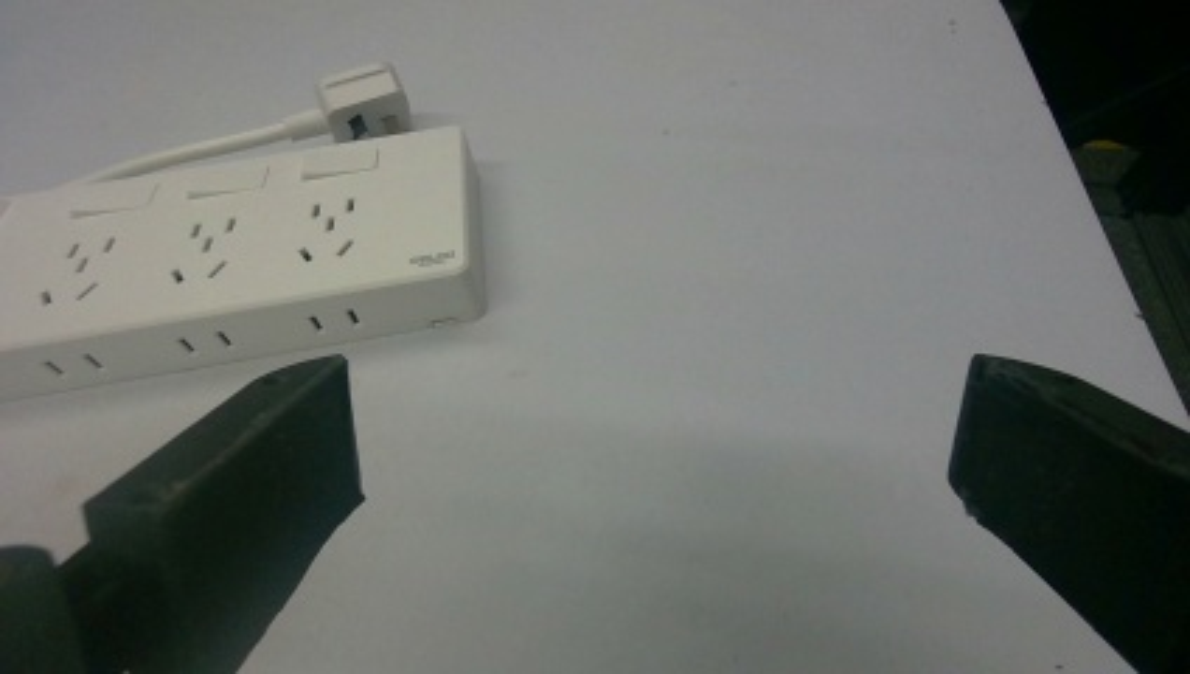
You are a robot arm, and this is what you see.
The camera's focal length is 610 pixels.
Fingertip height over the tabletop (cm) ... 7.4
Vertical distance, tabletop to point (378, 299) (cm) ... 1.8
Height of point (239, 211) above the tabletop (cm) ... 2.6
